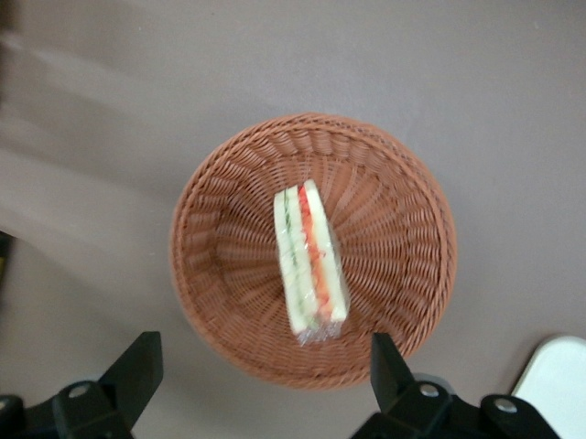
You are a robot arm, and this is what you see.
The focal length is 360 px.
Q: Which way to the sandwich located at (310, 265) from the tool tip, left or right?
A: It's right for the sandwich located at (310, 265).
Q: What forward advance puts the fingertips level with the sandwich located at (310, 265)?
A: About 15.1 cm, forward only.
